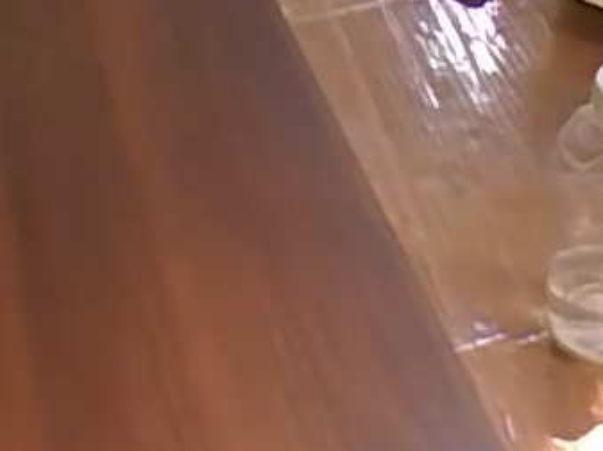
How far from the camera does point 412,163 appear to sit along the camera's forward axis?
72.4 cm

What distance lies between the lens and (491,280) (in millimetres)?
639

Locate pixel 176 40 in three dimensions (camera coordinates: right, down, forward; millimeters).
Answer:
(-89, -133, 779)

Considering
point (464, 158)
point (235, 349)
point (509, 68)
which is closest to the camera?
point (235, 349)

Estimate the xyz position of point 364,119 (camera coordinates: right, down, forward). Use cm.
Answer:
(4.5, -7.6, 76.9)

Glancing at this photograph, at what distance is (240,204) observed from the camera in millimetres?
677

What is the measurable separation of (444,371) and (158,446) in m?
0.155

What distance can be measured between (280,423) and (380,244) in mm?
121

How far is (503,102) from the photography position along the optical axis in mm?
762

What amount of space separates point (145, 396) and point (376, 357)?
0.126 metres

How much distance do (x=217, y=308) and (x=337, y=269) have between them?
7.2cm

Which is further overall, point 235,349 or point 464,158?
point 464,158

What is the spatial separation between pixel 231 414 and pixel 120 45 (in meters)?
0.322

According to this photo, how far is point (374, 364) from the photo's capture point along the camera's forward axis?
1.953ft

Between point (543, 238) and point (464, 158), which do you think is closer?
point (543, 238)

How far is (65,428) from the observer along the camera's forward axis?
0.596m

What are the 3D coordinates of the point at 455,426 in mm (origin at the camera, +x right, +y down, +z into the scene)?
(79, 102, 562)

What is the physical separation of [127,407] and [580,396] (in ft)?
0.790

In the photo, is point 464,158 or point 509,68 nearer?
point 464,158

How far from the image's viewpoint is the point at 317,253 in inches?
25.42

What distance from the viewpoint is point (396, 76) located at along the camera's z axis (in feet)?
2.588

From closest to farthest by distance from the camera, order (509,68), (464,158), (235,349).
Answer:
(235,349)
(464,158)
(509,68)

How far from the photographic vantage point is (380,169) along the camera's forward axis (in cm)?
72.6
